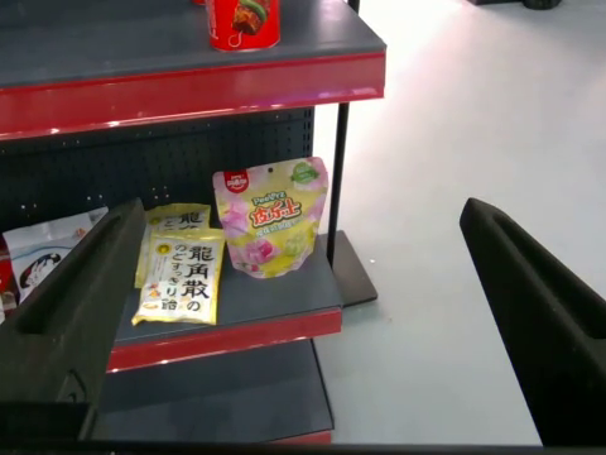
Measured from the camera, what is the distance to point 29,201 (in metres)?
0.735

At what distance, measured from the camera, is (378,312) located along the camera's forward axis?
1.295 m

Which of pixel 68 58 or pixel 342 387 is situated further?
pixel 342 387

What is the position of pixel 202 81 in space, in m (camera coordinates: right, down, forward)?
(-0.083, -0.121, 0.340)

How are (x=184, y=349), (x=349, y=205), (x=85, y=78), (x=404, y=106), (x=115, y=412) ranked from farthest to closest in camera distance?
(x=404, y=106)
(x=349, y=205)
(x=115, y=412)
(x=184, y=349)
(x=85, y=78)

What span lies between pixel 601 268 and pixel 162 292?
1520 mm

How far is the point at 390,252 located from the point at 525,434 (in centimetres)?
62.9

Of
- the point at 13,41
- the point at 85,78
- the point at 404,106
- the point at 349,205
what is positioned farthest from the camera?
the point at 404,106

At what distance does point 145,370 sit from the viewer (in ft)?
3.255

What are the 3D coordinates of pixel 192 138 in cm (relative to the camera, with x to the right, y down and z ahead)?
(-19.6, -15.8, 73.3)

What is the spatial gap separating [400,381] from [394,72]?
5.525 feet

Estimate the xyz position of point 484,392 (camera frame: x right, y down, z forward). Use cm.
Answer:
(48.4, 44.3, 116.1)

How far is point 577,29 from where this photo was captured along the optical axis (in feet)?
8.981

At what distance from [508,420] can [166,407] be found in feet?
2.836

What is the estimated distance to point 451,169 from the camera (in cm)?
180.3

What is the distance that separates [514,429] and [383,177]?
3.212ft

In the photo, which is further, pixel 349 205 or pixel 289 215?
pixel 349 205

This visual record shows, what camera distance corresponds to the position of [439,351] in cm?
122.5

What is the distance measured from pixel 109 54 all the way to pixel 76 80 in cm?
4.6

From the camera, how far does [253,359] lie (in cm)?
102.8

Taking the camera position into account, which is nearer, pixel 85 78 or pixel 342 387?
pixel 85 78

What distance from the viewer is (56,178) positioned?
71.5cm

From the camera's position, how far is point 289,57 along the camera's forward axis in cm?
35.2
